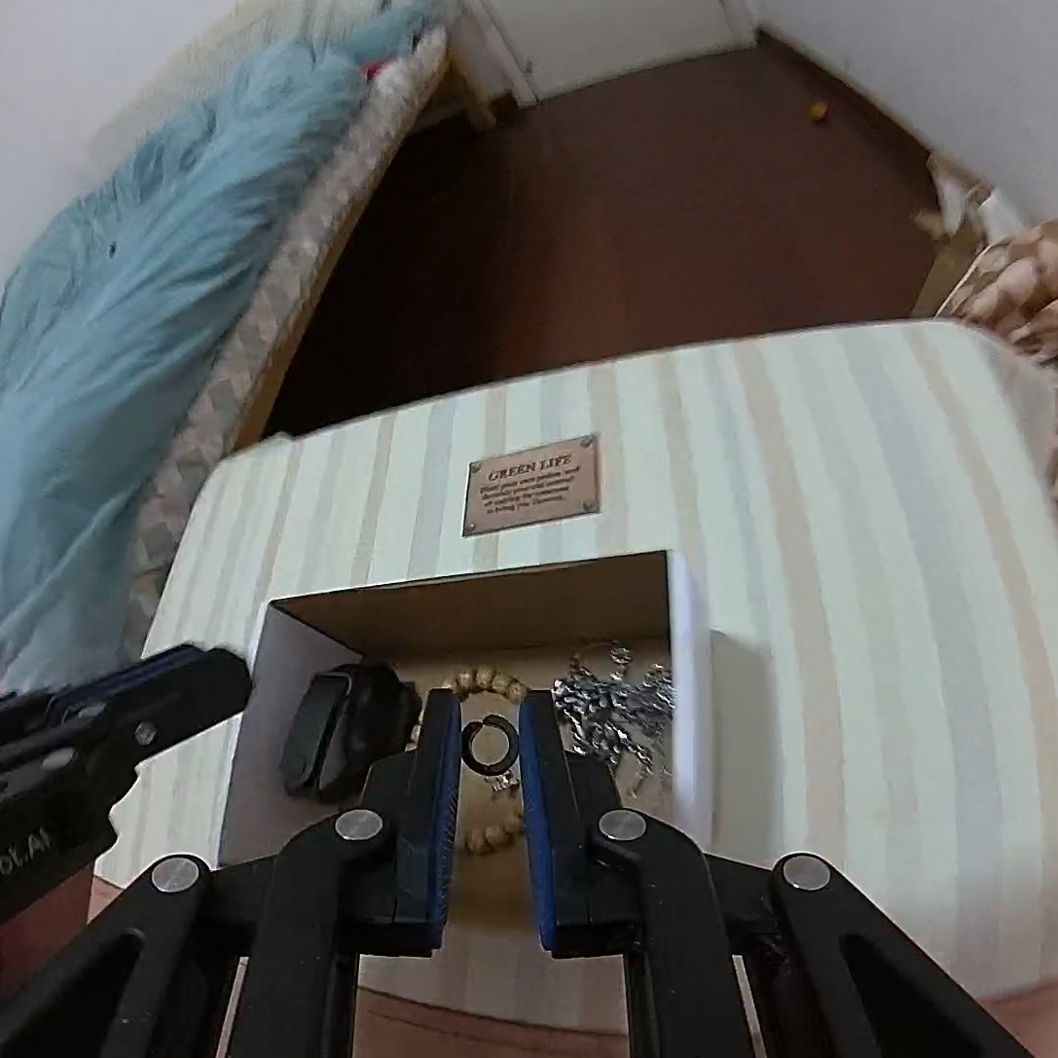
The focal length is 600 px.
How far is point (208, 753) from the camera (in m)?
0.33
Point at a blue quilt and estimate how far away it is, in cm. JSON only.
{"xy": [122, 304], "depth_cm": 52.2}
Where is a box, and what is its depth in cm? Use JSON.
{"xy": [517, 620], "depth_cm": 23.8}
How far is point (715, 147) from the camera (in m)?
1.15
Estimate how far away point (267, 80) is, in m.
1.01
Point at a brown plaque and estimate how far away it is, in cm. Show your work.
Position in the image: (543, 484)
Opposite edges: (466, 497), (597, 472)
Size in the image = √((597 − 466)² + (497 − 472)²) = 133 px
Physical size ≈ 7.2 cm
Distance = focal length × physical size ÷ size in the image = 600 × 7.2 ÷ 133 = 32.5 cm
